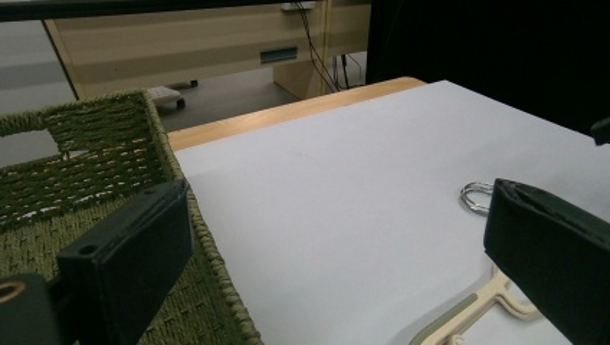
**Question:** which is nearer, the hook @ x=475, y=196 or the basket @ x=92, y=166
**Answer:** the basket

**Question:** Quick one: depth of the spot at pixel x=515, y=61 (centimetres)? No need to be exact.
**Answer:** roughly 102 cm

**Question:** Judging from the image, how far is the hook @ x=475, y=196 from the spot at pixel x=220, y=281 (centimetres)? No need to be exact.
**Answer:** roughly 35 cm

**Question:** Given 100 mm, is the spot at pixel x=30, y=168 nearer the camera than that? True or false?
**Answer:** false

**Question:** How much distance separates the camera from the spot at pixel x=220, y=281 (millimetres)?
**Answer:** roughly 148 mm

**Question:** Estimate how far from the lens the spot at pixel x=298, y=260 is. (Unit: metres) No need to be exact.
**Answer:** roughly 0.30 m

